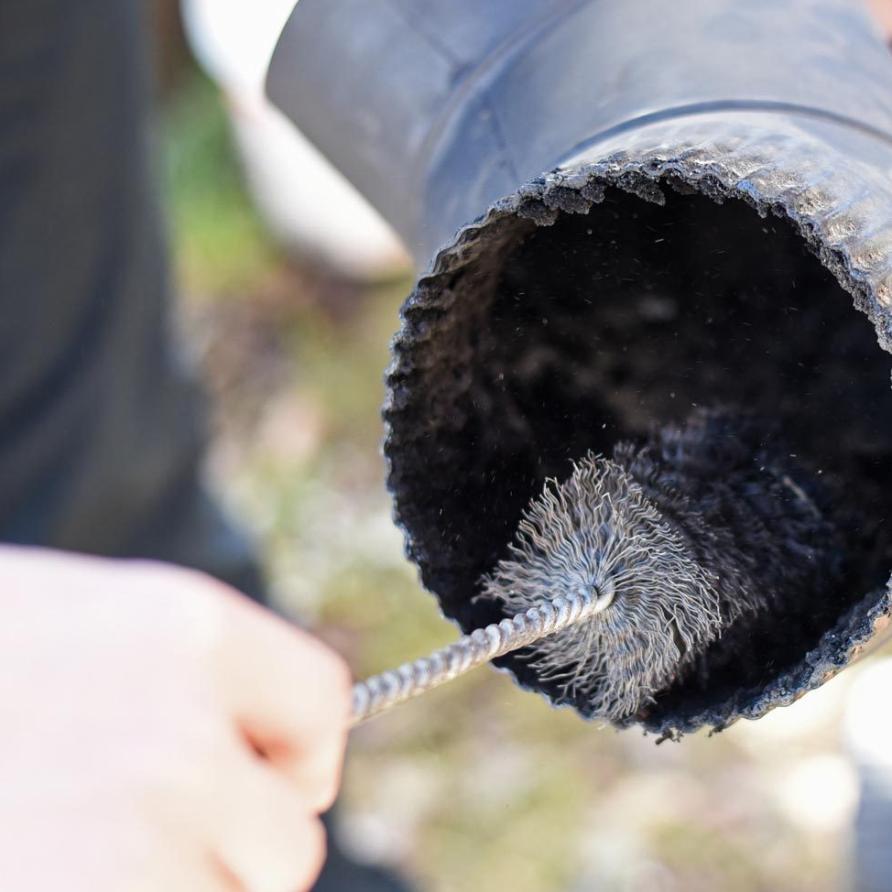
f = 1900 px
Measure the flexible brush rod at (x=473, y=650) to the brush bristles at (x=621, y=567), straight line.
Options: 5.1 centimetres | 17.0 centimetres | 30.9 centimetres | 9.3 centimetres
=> 5.1 centimetres
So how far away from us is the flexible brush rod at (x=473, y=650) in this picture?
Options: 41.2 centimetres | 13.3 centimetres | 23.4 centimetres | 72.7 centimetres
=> 41.2 centimetres
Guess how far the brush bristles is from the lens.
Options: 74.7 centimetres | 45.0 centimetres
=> 45.0 centimetres
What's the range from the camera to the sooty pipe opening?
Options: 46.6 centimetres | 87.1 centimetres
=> 46.6 centimetres
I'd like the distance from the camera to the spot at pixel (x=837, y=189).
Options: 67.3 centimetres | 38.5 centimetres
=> 38.5 centimetres
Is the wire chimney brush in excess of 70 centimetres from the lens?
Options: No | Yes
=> No
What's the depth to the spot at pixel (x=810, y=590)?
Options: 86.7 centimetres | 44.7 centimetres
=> 44.7 centimetres
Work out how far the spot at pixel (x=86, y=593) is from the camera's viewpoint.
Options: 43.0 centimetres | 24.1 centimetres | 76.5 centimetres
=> 43.0 centimetres
